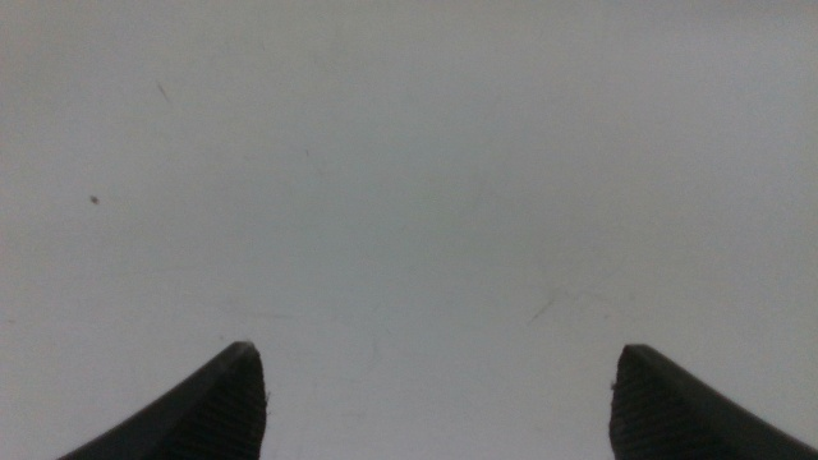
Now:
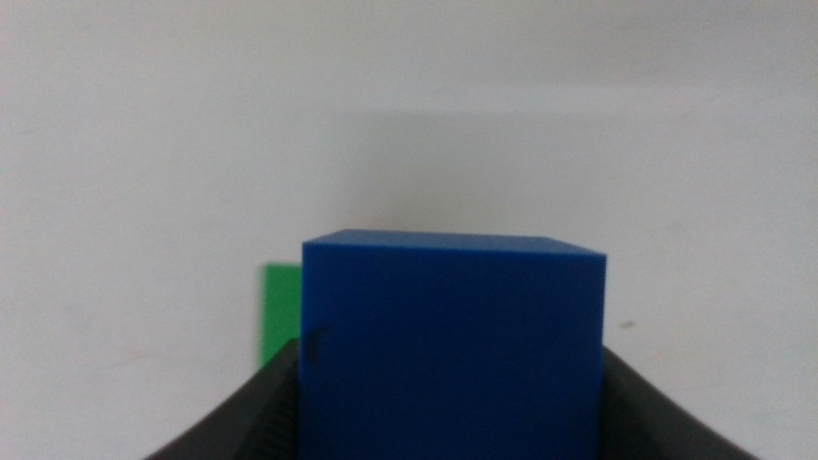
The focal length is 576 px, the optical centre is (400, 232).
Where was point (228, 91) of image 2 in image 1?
out of view
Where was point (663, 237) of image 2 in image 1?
[173, 90]
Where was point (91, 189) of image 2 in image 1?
out of view
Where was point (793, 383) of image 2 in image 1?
[291, 252]
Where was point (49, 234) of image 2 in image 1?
out of view
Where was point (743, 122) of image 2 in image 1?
out of view
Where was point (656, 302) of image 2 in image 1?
[155, 162]
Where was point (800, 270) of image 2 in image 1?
[319, 128]
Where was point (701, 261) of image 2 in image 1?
[210, 117]
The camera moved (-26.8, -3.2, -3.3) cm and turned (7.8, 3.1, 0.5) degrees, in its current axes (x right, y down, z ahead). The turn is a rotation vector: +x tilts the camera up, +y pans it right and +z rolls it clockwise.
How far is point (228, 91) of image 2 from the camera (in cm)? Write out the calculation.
Match in image 1: out of view, so can't triangulate
Depth by eye ≈ 33.3 cm
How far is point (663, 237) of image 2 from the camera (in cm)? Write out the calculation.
Match in image 1: (173, 90)
Lens distortion: small
With the camera's turn undone = (173, 90) rotated by (-7.8, -3.1, -0.5) degrees = (141, 171)
Disparity in x = 141 - 663 = -522 px
Pixels from centre = 141 - 400 = -259 px
Depth = (focal length × move right - pixels from centre × move ahead) / disparity = (576 × (-26.8) - (-259) × (-3.3)) / (-522) = (-15436.8 - 854.7) / (-522) = -16291.5 / (-522) = 31.2 cm
